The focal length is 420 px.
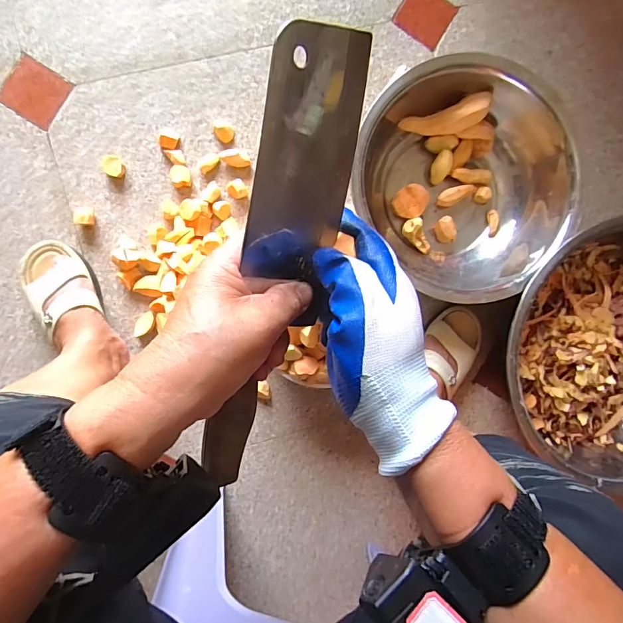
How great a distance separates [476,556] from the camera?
0.204 metres

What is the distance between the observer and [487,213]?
2.328 feet

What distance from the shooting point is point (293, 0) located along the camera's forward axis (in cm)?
66.6

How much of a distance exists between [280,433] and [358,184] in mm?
413

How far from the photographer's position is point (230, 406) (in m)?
0.258

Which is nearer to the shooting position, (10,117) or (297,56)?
(297,56)

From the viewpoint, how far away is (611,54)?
0.726m

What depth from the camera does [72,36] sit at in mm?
628

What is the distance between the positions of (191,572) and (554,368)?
1.968 ft

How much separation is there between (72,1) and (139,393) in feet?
2.372

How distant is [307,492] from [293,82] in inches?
25.62

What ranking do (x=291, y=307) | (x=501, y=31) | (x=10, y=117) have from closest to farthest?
(x=291, y=307) < (x=10, y=117) < (x=501, y=31)

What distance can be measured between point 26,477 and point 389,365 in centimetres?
17.6

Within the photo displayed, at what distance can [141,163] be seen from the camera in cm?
64.8

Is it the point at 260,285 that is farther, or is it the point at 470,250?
the point at 470,250

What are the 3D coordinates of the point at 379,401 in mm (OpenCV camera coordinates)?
(37, 49, 228)

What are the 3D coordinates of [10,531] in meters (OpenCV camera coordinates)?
(-0.123, 0.090, 0.170)

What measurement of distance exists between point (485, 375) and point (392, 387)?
0.573 meters

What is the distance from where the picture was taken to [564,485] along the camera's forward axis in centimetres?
30.0

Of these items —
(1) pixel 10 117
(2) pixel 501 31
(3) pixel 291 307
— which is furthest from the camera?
(2) pixel 501 31

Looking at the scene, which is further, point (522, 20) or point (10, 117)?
point (522, 20)

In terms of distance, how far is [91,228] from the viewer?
2.117ft

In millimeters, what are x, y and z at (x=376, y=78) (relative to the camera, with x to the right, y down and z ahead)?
(106, -381, 679)
